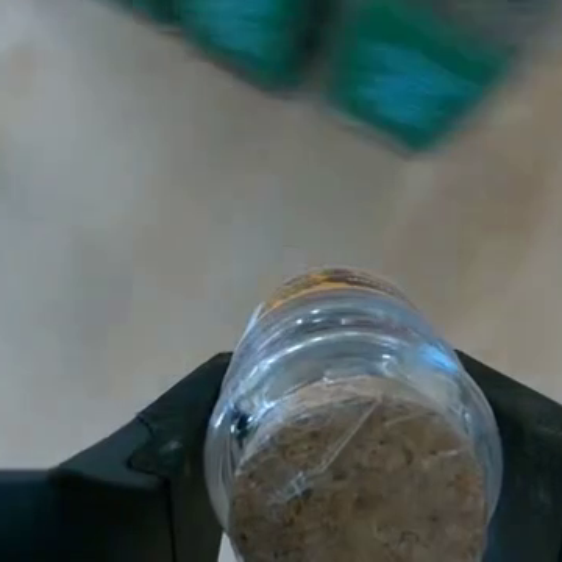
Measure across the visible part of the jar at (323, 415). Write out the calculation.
Real span ≈ 4.1 cm
Edges: (213, 415), (492, 415)
Span in pixels = 492 - 213 = 279 px
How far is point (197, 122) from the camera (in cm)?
18.0
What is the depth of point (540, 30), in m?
0.233
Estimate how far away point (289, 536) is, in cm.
6.4
